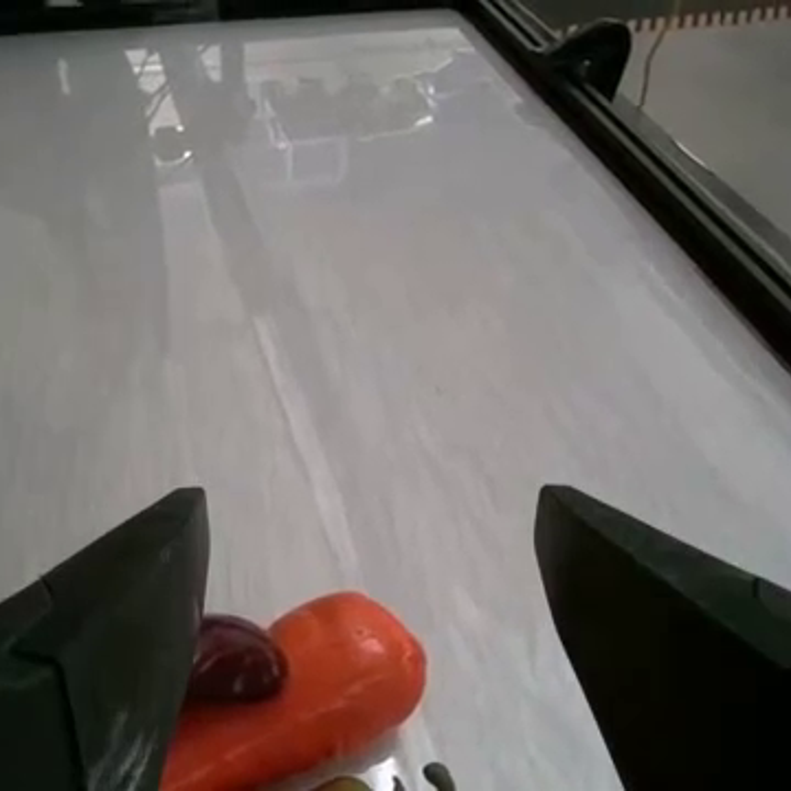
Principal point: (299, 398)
<question>The dark plum's position minus the fingertip position, in camera axes x forward, y right, z down, units of cm: what is it?</question>
<answer>7.4, -2.9, 4.6</answer>
<question>Please provide the camera-relative position of the carrot as an (x, y, z) triple in cm, using the convention x forward, y right, z down.</question>
<answer>19.4, 0.1, 7.3</answer>
